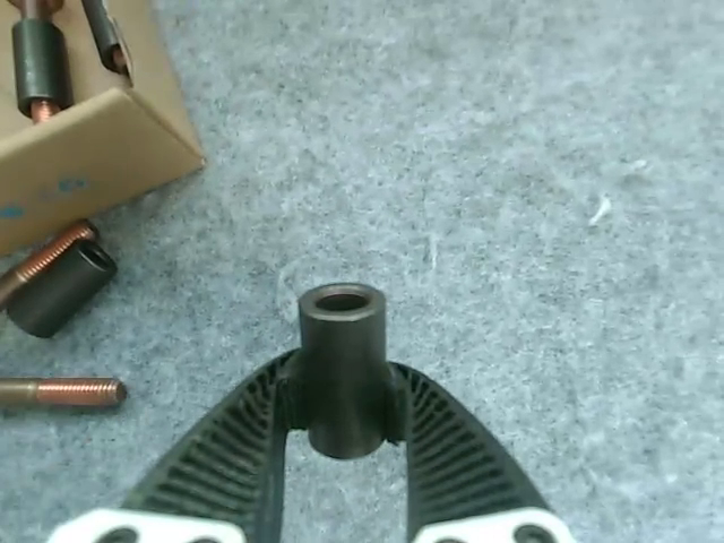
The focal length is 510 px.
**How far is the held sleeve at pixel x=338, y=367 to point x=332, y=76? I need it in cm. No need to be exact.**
13

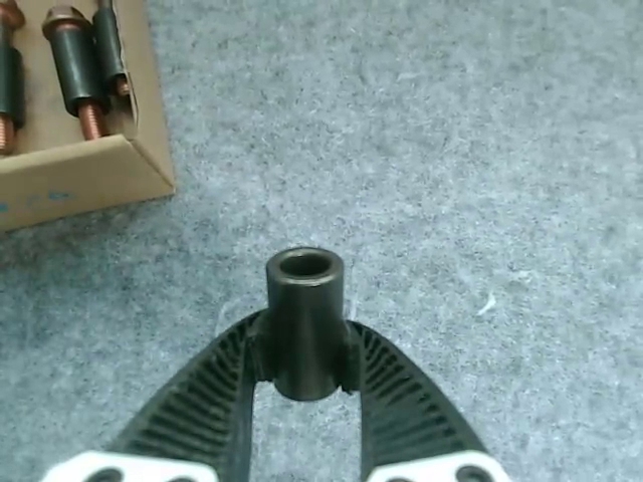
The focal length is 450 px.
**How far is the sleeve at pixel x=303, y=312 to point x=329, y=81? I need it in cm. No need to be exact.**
14

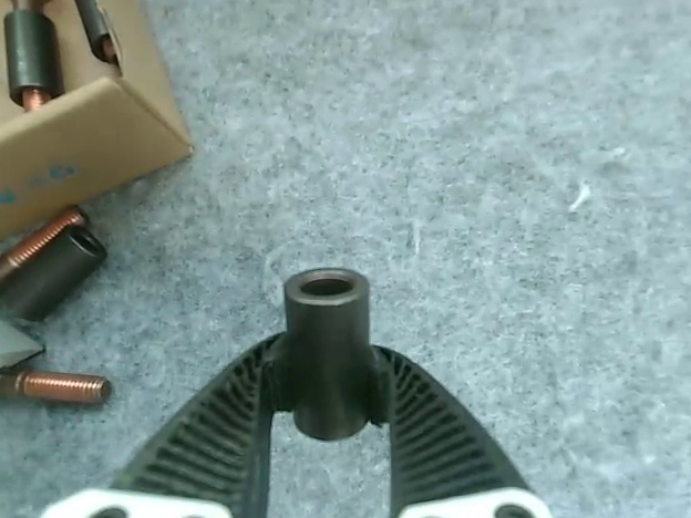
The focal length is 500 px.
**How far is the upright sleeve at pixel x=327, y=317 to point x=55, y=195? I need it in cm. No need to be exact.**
14

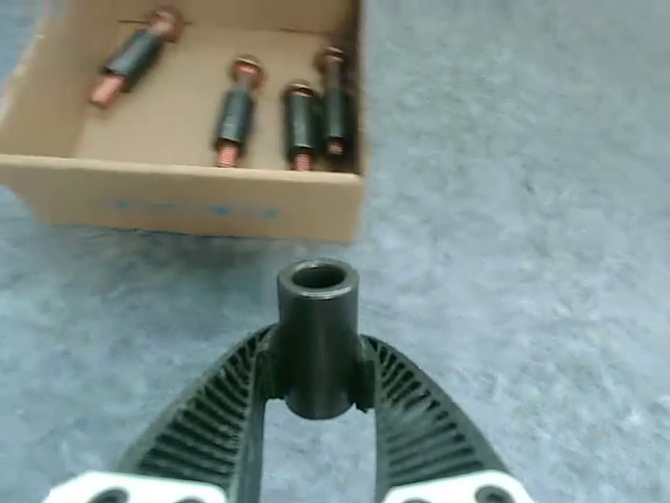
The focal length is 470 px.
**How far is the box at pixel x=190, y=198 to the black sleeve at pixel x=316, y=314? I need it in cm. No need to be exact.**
12

